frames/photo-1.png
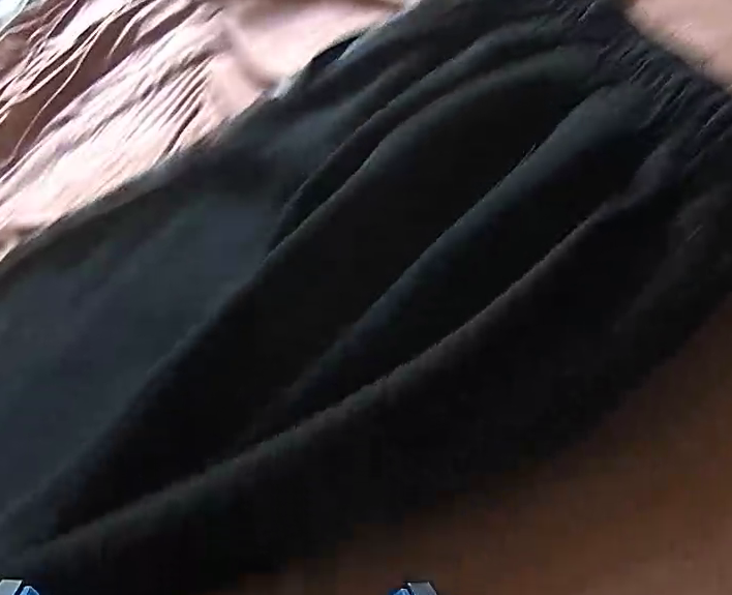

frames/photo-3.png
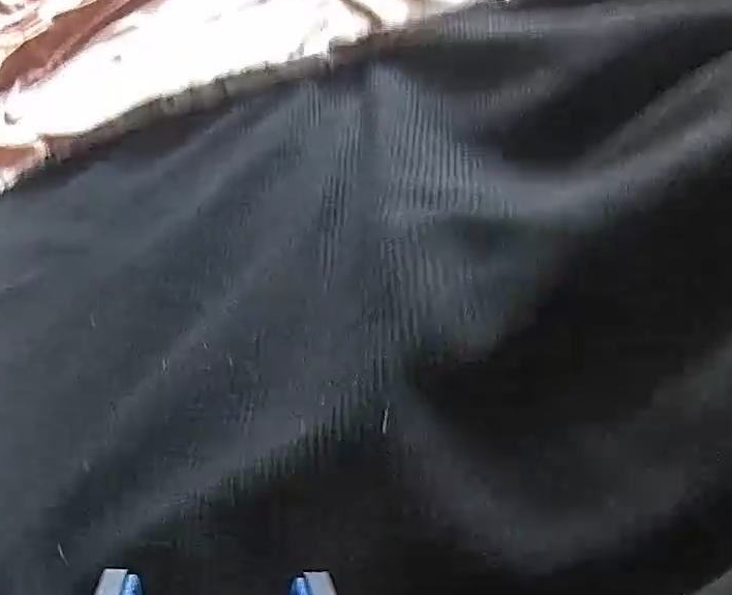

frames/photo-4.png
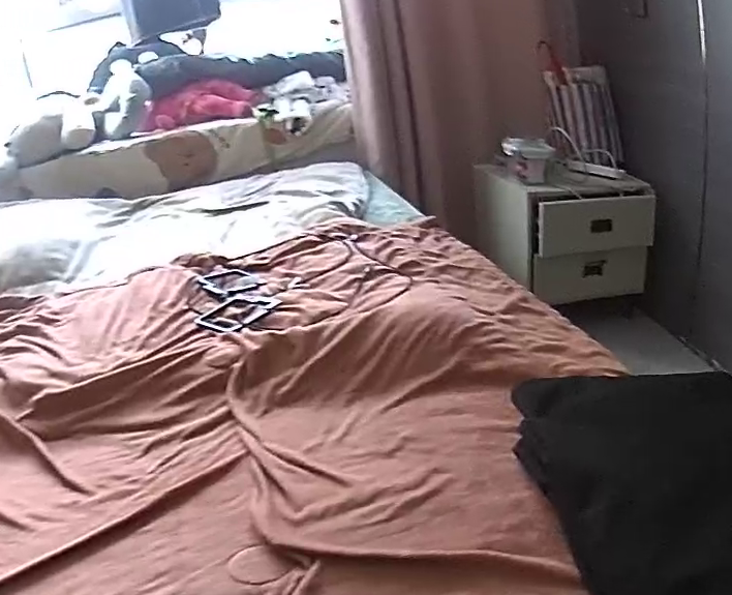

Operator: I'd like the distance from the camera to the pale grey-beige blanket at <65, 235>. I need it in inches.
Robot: 38.5
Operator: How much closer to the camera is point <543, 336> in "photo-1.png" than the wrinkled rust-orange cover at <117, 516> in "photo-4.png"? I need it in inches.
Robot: 9.1
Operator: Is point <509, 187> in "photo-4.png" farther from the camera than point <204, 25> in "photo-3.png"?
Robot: Yes.
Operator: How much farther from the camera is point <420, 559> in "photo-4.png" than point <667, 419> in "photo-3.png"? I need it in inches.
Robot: 9.5
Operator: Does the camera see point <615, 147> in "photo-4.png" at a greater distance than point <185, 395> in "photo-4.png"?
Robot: Yes.
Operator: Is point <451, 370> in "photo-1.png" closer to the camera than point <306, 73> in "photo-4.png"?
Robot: Yes.
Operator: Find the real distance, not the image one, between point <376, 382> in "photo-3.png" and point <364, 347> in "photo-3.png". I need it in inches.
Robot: 0.4
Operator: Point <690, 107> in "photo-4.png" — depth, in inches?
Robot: 44.4
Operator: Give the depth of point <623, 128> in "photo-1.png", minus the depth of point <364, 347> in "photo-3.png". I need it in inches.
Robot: 1.8
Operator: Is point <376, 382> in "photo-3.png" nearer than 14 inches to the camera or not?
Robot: Yes.
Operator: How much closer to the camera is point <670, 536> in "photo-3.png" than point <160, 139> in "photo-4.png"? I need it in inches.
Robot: 49.1
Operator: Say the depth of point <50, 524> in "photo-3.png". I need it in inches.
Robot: 6.0
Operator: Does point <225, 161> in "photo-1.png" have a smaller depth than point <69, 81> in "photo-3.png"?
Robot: Yes.
